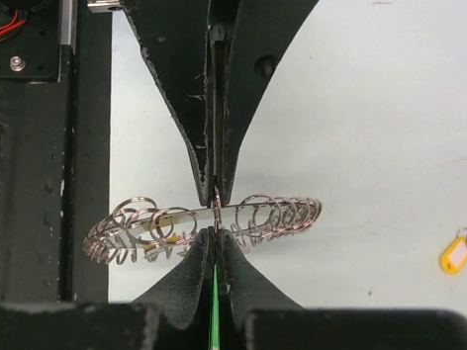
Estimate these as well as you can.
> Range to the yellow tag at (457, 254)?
Approx. 39cm.
